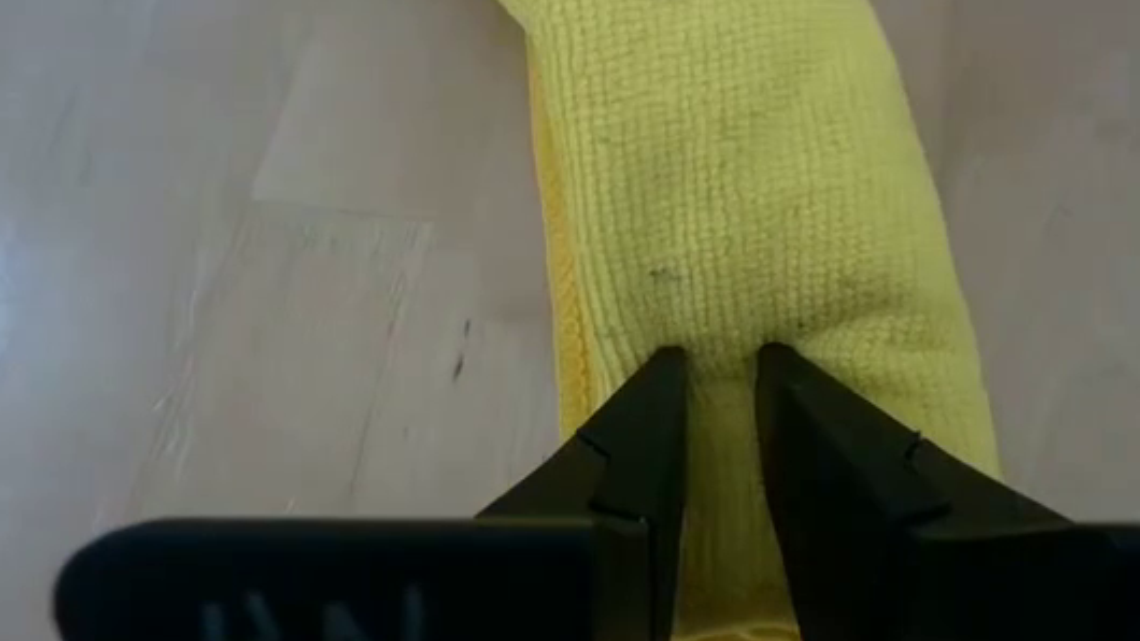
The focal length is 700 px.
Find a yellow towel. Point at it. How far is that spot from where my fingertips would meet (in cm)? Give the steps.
Where the fingertips would meet: pixel (715, 392), depth ≈ 11.0 cm
Yellow towel: pixel (743, 214), depth ≈ 9.8 cm
Forward = object depth − fingertip depth = 9.8 − 11.0 = -1.2 cm
Right of the fingertips ≈ 0.3 cm
Down from the fingertips ≈ -2.7 cm
Straight-line distance = √(forward² + right² + down²) = √((-1.2)² + 0.3² + (-2.7)²) = 3.0 cm
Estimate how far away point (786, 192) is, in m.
0.098
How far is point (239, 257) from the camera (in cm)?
13.3
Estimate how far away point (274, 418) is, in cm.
12.2
